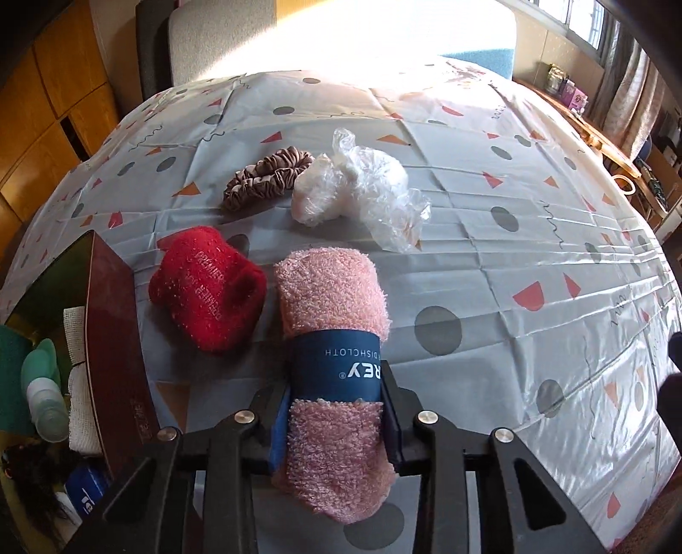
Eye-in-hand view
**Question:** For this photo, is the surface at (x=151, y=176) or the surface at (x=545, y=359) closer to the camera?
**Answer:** surface at (x=545, y=359)

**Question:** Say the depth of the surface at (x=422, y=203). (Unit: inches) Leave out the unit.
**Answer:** 6.0

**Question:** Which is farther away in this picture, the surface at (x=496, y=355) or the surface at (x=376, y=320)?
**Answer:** surface at (x=496, y=355)

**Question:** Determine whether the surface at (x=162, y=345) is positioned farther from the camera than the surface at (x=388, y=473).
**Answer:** yep

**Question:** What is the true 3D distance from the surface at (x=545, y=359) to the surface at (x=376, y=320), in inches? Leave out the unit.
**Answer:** 5.3

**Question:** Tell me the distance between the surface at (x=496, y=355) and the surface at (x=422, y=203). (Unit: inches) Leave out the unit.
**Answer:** 4.2

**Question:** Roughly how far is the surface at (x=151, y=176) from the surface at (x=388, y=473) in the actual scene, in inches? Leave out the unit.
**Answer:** 13.8

